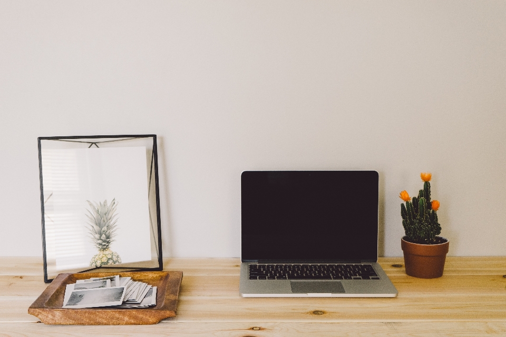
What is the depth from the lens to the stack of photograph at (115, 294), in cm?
92.3
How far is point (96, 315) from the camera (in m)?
0.833
